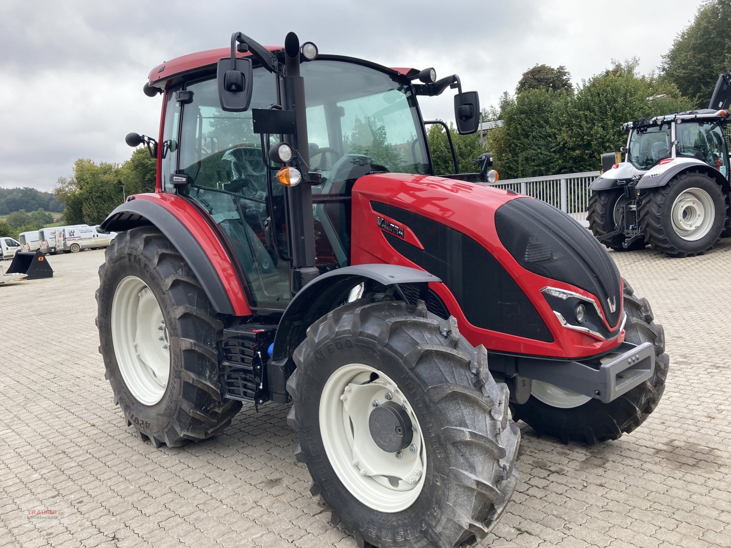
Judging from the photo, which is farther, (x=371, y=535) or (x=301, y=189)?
(x=301, y=189)

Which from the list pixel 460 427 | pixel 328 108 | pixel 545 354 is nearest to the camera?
pixel 460 427

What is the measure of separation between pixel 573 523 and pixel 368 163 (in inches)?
86.2

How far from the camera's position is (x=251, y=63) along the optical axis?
2801 millimetres

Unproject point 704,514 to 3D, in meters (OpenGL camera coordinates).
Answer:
(1.57, -1.12, -2.68)

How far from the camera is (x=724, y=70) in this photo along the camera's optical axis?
31375 millimetres

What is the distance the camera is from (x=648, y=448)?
345cm

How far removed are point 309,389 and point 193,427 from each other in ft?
4.12

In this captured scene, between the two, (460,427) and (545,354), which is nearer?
(460,427)

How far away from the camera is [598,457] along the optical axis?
334 cm

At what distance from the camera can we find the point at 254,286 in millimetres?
3516

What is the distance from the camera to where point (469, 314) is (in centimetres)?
286

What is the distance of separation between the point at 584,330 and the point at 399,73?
2049mm

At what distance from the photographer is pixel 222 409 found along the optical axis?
11.7ft

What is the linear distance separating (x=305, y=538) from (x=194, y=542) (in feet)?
1.71

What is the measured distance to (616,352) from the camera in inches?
112

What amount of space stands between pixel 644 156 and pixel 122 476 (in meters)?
11.3

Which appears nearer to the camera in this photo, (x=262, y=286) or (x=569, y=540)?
(x=569, y=540)

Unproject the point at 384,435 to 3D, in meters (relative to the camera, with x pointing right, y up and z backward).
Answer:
(0.08, -0.71, -2.55)

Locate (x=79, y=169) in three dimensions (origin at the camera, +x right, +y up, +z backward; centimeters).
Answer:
(-3295, 1207, -6662)

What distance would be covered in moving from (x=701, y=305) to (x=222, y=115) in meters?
6.39

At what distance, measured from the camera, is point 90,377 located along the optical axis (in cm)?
589

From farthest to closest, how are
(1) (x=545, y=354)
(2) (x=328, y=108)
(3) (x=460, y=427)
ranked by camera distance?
(2) (x=328, y=108), (1) (x=545, y=354), (3) (x=460, y=427)
